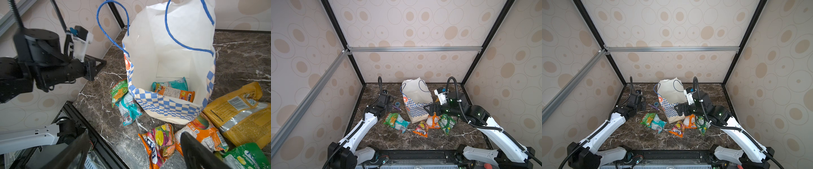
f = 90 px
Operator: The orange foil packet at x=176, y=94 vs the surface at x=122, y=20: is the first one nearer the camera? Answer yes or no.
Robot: yes
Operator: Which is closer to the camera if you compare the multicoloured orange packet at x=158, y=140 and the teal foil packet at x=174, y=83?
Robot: the multicoloured orange packet
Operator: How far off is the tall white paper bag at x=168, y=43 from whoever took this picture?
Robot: 39.2 cm
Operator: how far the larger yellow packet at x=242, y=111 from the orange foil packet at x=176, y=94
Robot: 19.2 cm
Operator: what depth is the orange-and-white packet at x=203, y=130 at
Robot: 29.7 cm
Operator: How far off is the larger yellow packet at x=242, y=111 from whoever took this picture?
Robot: 29.4 cm
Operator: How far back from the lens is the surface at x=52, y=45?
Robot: 19.9 cm
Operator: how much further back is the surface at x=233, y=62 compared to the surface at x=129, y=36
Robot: 9.7 cm
